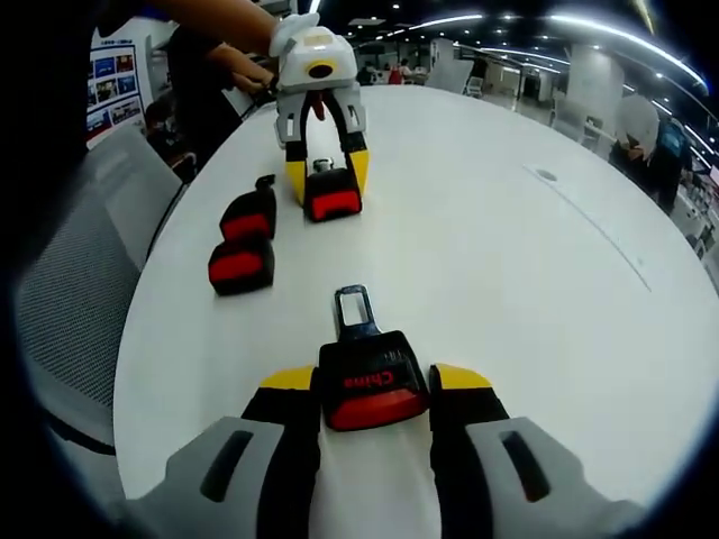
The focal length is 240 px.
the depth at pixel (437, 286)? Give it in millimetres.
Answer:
165mm
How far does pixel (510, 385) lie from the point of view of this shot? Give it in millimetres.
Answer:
109mm
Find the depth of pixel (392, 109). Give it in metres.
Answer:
0.637m
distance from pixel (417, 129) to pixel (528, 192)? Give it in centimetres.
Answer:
29.3cm
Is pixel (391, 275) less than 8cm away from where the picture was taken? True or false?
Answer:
False
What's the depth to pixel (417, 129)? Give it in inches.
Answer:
17.5in
